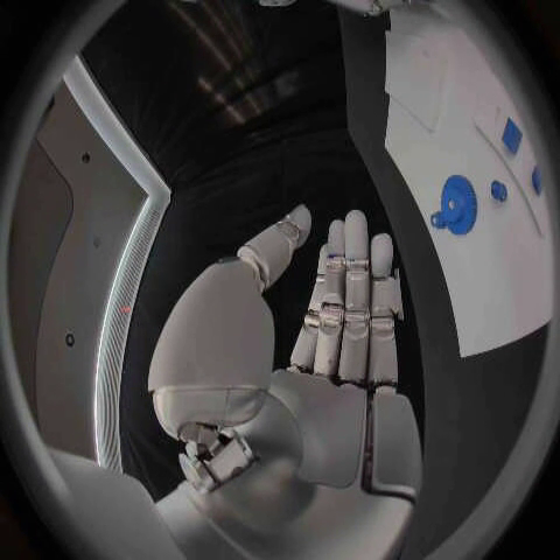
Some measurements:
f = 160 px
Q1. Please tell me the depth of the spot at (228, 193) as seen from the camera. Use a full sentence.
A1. The spot at (228, 193) has a depth from the camera of 1087 millimetres.

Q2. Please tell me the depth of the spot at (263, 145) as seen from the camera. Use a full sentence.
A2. The spot at (263, 145) has a depth from the camera of 1141 millimetres.

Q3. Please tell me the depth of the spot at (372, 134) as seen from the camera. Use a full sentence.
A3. The spot at (372, 134) has a depth from the camera of 318 millimetres.

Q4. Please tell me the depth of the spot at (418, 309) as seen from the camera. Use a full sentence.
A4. The spot at (418, 309) has a depth from the camera of 262 millimetres.

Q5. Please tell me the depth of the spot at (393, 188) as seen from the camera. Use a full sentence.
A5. The spot at (393, 188) has a depth from the camera of 293 millimetres.

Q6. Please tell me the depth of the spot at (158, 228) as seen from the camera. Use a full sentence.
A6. The spot at (158, 228) has a depth from the camera of 1285 millimetres.

